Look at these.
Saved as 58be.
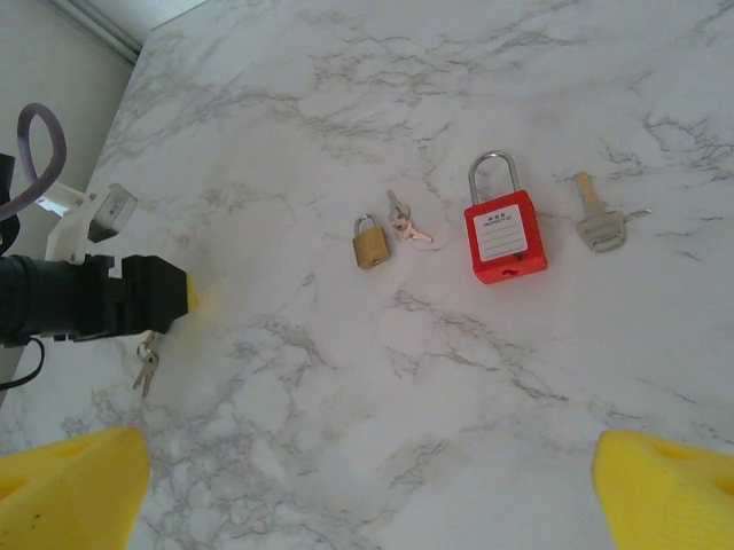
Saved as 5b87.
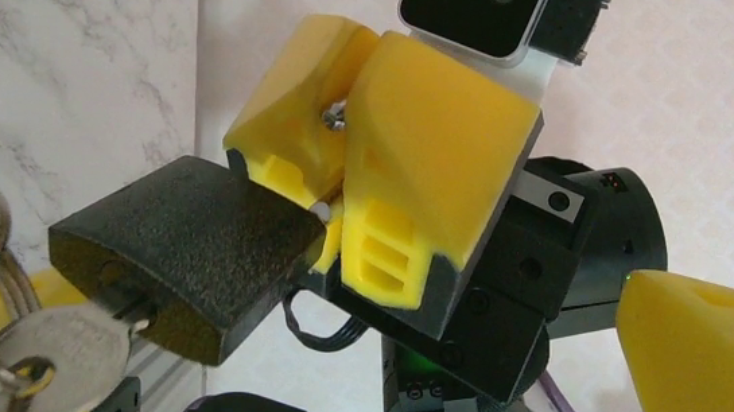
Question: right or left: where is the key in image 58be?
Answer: right

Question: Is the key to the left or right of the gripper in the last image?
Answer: left

